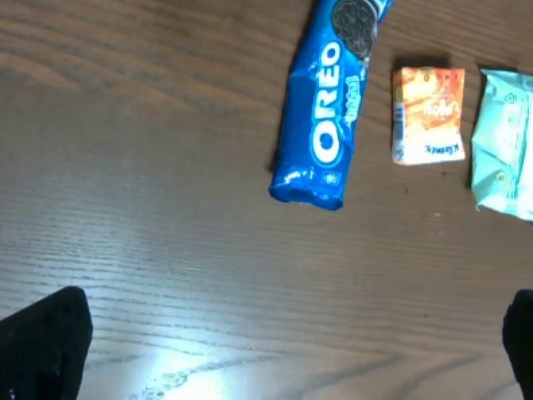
<question>After spinning the image a half circle, would the mint-green packet @ [512, 139] lie right or left of centre?</question>
<answer>Left.</answer>
<question>Filling the blank in 'the mint-green packet @ [512, 139] is to the ___ of the orange packet @ [428, 88]', which word makes it false, left or right?</question>
<answer>Left.</answer>
